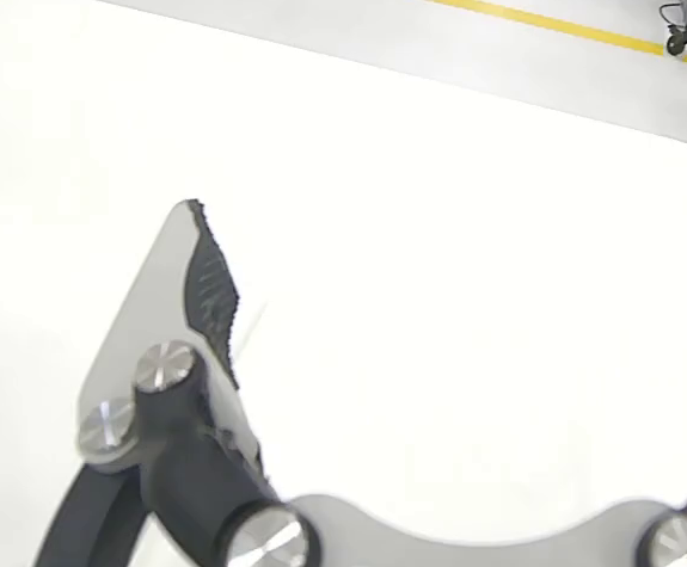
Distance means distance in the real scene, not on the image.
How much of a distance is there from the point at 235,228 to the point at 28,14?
1.034 feet

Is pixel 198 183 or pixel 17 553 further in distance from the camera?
pixel 198 183

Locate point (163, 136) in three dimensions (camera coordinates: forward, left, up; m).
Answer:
(0.426, 0.128, 0.106)

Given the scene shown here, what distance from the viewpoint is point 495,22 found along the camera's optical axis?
77.44 inches

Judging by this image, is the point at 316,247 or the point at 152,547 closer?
the point at 152,547

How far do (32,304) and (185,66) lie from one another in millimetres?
229

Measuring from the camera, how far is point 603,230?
38.4 cm

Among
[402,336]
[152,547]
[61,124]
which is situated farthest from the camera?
[61,124]

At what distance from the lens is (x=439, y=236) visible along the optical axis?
0.381 m

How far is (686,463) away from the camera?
299 mm

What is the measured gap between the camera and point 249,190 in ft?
1.313

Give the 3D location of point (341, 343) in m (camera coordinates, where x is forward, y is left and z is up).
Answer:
(0.339, -0.002, -0.032)

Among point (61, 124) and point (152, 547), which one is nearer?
point (152, 547)

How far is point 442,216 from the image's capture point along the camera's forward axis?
39.0 centimetres

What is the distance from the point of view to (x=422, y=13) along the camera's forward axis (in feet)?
6.523

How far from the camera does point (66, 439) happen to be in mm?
309

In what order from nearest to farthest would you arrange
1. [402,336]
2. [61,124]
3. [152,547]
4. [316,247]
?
[152,547] < [402,336] < [316,247] < [61,124]

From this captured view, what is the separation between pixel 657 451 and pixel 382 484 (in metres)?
0.150

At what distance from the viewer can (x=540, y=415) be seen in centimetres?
31.5

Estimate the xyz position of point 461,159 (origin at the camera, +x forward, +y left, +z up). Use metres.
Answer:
(0.420, -0.091, 0.094)

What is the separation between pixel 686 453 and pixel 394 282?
0.628 feet

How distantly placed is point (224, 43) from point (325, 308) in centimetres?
28.1

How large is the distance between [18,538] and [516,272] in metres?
0.288
